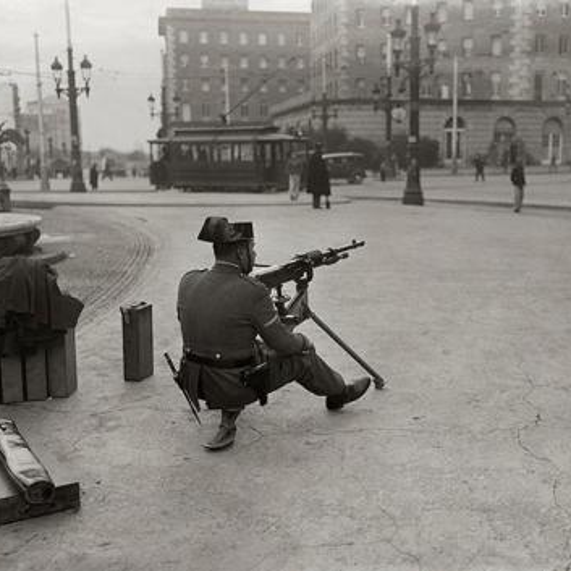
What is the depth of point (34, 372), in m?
5.500
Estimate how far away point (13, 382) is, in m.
5.438
